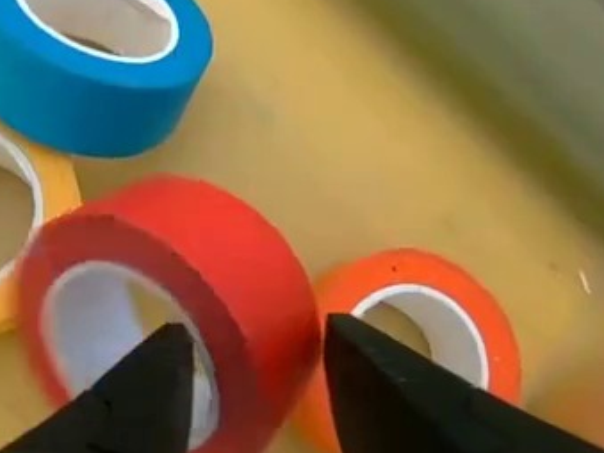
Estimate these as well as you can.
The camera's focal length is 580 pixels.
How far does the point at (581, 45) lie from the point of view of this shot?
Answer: The scene depth at the point at (581, 45) is 17.2cm.
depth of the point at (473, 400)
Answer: The scene depth at the point at (473, 400) is 7.4cm.
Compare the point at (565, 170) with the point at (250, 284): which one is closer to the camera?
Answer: Of the point at (565, 170) and the point at (250, 284), the shallower in depth is the point at (250, 284).
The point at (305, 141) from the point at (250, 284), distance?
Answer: The direct distance between the point at (305, 141) and the point at (250, 284) works out to 10.2cm.
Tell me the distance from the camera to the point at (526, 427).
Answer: Relative to the camera, the point at (526, 427) sits at a depth of 6.9cm.
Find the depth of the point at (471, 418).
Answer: The distance from the camera to the point at (471, 418) is 7.0cm.
